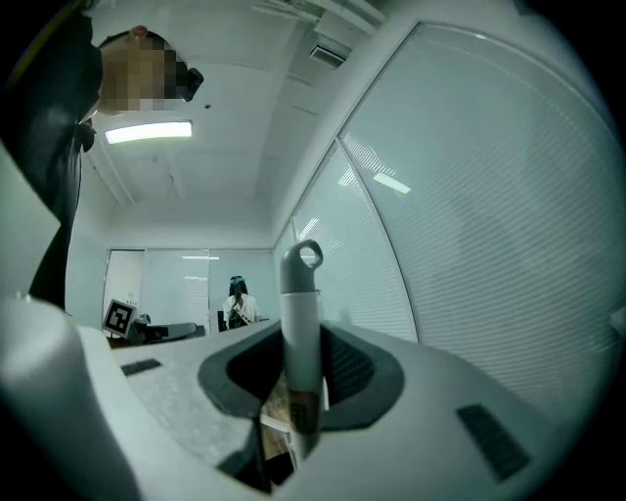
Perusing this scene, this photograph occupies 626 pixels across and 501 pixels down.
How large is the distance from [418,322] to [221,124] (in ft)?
9.941

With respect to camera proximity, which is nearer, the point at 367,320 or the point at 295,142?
the point at 367,320

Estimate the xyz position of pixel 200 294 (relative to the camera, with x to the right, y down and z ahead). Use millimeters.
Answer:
(-1771, 709, 1977)

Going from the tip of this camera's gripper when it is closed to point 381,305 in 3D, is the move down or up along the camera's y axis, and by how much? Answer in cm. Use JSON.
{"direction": "down", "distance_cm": 26.4}

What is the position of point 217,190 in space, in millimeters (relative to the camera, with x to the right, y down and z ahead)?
(-1953, -1232, 2661)

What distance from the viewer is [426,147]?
0.487 meters

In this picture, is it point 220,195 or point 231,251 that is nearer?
point 231,251

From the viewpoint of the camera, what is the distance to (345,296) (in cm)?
103.2

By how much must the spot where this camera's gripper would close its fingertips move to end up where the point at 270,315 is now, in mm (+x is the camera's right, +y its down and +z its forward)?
(-671, 1040, 2174)

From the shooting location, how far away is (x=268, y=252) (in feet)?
8.941

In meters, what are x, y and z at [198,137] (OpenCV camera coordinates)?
(-1.774, -1.755, 1.638)

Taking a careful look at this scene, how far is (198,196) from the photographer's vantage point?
257.0 centimetres

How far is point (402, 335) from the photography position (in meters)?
0.625

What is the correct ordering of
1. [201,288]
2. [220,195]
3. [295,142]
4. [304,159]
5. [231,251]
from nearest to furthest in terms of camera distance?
1. [304,159]
2. [295,142]
3. [201,288]
4. [231,251]
5. [220,195]

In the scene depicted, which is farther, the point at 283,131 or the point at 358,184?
the point at 283,131

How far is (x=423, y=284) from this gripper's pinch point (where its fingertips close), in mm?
687

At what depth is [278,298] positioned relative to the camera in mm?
2447

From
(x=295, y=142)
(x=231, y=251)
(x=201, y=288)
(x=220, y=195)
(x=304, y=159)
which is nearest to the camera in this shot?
(x=304, y=159)

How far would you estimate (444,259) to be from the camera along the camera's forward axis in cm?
48.0

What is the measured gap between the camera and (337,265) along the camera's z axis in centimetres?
111.4

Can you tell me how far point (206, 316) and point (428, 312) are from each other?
8.649 ft

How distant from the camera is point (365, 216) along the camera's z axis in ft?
2.841

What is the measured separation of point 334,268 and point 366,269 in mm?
328

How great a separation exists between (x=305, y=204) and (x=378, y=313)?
1280 mm

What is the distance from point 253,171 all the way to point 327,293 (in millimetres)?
2528

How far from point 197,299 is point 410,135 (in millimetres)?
3001

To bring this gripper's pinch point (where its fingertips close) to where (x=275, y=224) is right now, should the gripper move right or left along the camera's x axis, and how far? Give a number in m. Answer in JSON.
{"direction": "left", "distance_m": 0.650}
